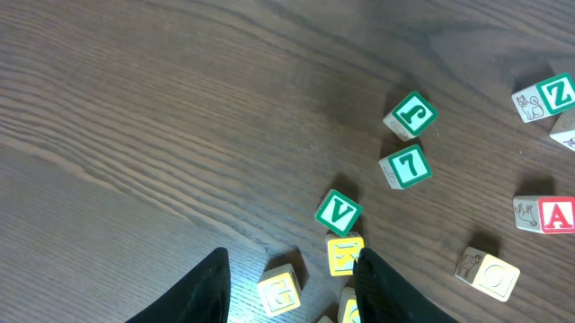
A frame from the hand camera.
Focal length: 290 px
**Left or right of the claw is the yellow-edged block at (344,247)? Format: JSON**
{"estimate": "right"}

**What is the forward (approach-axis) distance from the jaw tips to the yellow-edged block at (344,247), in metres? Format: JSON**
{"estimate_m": 0.118}

